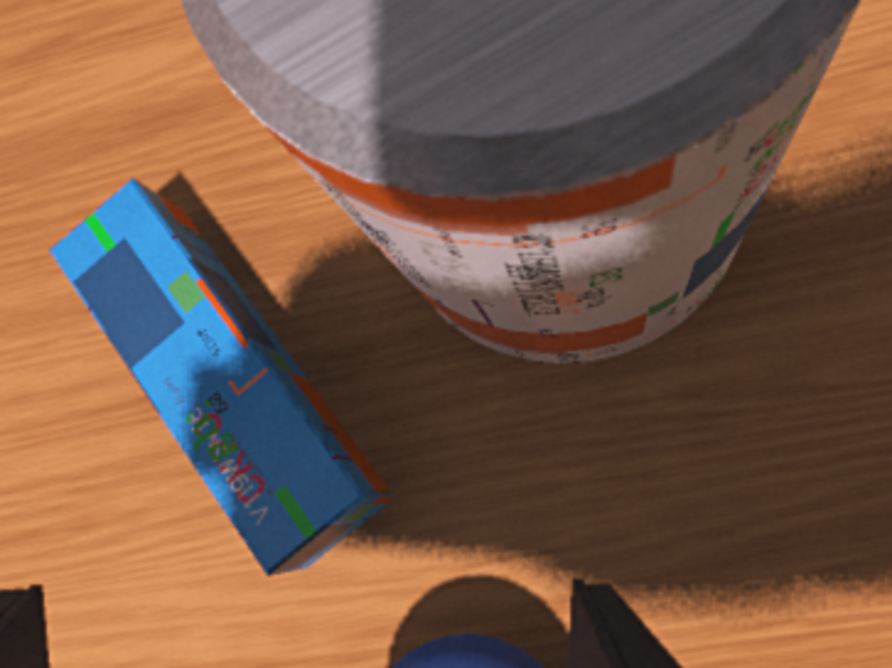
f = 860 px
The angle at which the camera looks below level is 75°.
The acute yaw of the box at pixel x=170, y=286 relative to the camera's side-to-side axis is 52°.
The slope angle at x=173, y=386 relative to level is 0°.
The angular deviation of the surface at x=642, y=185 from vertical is 0°.
